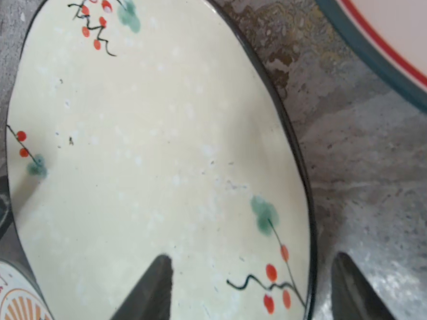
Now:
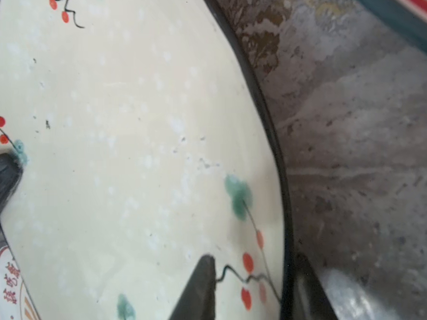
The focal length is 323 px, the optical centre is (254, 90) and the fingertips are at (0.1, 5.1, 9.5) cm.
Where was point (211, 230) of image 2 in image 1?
[236, 243]
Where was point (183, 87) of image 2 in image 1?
[215, 118]
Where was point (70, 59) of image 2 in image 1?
[99, 83]
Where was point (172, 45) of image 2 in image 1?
[206, 81]
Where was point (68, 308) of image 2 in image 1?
[85, 315]
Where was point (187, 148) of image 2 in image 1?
[215, 171]
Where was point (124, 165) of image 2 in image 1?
[151, 183]
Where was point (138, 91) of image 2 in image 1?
[169, 117]
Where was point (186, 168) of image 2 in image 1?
[214, 188]
